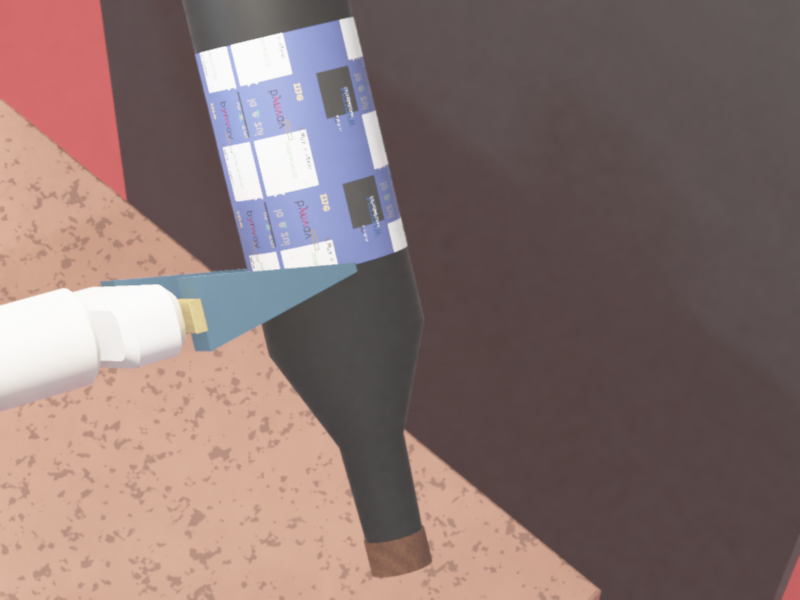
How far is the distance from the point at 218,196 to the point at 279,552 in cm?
81.5

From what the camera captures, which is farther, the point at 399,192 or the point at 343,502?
the point at 399,192

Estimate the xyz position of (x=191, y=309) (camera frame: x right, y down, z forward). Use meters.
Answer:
(-0.090, 0.004, 1.029)

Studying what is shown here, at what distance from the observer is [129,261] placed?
60.45 inches

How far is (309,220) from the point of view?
1086 mm

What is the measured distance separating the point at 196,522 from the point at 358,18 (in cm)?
49.4

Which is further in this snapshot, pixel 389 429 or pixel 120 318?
pixel 389 429

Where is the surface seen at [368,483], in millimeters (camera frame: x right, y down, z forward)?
(-15, 87, 1125)

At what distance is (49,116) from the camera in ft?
8.38

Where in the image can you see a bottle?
(323,215)

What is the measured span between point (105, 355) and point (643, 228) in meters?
0.71

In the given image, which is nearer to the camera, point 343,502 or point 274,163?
point 274,163

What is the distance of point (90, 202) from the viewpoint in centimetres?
155.8

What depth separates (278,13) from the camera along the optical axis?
1076 mm

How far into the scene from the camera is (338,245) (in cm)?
108.9

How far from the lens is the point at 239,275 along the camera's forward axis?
3.435 ft

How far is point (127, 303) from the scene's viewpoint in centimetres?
102.6

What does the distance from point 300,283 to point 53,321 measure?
0.11m
